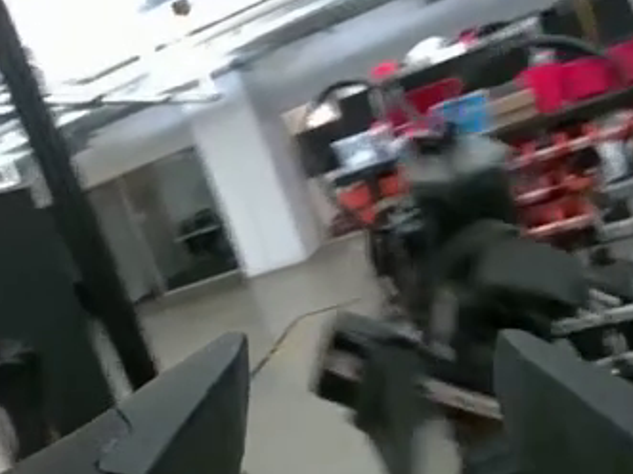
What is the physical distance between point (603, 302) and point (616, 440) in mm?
2340

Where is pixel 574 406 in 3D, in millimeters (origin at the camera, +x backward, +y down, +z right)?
(-78, 21, 32)

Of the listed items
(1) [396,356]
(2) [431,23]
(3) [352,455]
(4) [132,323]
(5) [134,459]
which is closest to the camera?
(5) [134,459]

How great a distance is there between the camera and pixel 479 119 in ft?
7.120

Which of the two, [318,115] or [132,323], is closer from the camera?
[132,323]

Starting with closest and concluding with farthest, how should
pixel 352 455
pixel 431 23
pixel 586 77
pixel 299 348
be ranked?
pixel 586 77 → pixel 352 455 → pixel 299 348 → pixel 431 23

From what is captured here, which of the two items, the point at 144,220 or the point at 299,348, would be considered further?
the point at 144,220

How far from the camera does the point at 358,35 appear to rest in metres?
5.434

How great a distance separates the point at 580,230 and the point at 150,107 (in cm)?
449.4

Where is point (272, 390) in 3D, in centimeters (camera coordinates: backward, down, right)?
(-393.9, 98.6, -28.3)

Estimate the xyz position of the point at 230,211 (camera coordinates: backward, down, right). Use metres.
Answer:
(-5.864, -0.241, -0.817)

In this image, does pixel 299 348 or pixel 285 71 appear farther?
pixel 285 71

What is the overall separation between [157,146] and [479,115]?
4167mm

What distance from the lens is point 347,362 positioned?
13.06 inches

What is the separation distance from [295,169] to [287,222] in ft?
1.668

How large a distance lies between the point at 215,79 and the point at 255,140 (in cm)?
66.3

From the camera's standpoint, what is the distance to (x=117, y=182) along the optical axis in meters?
5.810

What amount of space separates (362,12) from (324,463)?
391.8cm

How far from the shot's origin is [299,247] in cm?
591.9

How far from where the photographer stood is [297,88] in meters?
5.608

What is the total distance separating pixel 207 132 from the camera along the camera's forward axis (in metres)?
5.757

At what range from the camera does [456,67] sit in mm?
3736

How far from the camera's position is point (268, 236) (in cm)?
589.2
